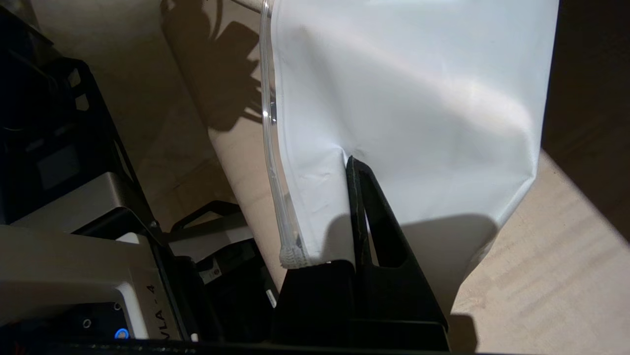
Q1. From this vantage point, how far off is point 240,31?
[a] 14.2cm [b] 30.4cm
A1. [b] 30.4cm

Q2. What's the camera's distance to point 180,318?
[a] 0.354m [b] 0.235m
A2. [a] 0.354m

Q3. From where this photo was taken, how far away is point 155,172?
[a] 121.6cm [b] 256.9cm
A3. [a] 121.6cm

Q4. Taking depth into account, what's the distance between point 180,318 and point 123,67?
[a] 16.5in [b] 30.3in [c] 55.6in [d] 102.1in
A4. [c] 55.6in

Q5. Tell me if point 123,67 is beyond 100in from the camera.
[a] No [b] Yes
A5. [a] No

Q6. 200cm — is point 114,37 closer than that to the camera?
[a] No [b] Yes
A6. [b] Yes

